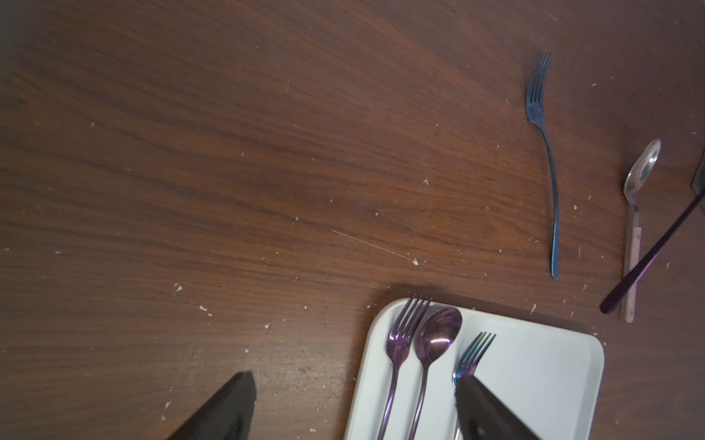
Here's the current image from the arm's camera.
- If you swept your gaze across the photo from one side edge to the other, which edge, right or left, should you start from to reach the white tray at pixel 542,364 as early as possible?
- right
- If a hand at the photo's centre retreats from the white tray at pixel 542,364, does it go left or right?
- left
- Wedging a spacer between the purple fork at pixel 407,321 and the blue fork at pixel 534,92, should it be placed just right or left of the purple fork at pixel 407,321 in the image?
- right
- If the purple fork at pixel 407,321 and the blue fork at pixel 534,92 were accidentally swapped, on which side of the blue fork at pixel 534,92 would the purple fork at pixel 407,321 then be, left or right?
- right
